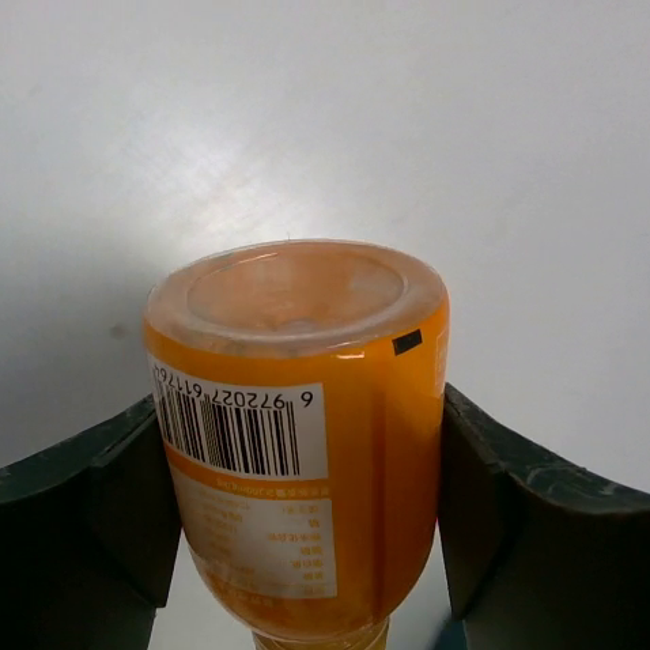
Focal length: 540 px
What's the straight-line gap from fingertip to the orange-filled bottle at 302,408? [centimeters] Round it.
6 cm
